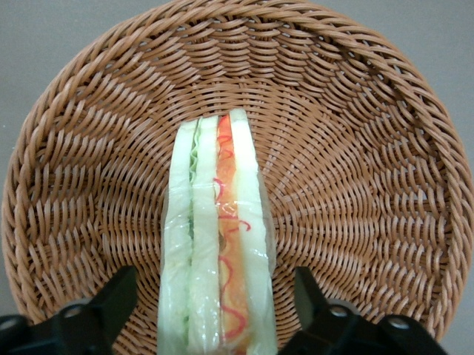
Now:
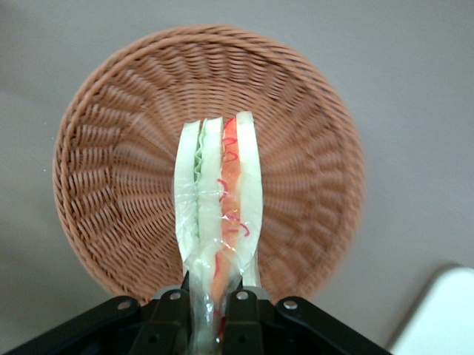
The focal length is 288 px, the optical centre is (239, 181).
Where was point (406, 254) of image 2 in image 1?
out of view
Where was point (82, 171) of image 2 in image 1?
[52, 199]
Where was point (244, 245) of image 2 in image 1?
moved
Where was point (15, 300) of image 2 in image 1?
out of view
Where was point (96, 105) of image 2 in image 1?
[82, 102]
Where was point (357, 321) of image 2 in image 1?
out of view
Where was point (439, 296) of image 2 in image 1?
out of view
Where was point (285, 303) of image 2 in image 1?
on the gripper
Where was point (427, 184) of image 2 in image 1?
out of view
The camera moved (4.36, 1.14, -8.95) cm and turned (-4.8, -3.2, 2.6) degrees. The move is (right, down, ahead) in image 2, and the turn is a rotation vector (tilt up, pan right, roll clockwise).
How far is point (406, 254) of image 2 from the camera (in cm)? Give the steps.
Match in image 1: out of view, so can't triangulate
Depth by eye ≈ 33.7 cm
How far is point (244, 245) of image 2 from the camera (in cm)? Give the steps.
Match in image 1: it moved, so can't triangulate
Depth by eye ≈ 14.2 cm
